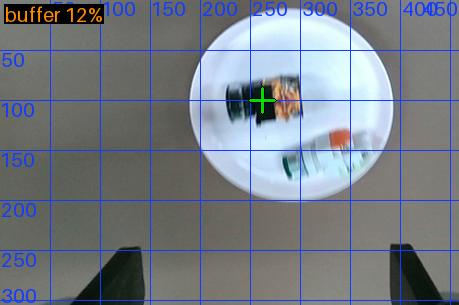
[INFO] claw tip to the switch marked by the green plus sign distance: 0.212 m
